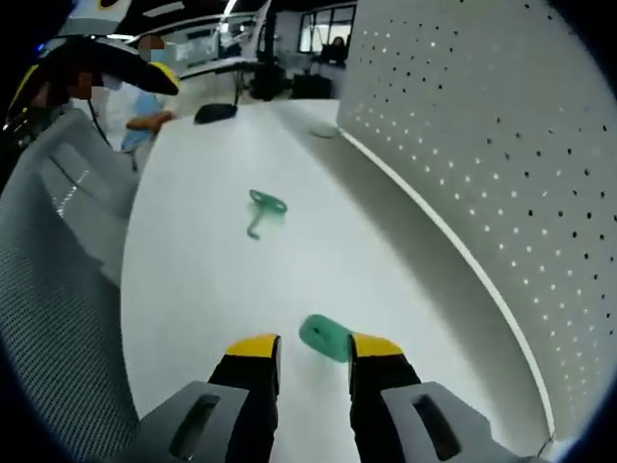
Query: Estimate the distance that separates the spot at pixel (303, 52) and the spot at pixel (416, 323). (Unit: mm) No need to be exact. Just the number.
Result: 5005
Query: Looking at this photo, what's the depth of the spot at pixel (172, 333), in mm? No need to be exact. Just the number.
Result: 128
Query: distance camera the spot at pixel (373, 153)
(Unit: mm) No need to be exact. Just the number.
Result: 312
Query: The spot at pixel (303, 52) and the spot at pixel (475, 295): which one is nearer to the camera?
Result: spot at pixel (475, 295)
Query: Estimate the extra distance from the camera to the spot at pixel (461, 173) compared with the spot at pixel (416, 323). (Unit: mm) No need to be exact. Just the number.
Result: 32
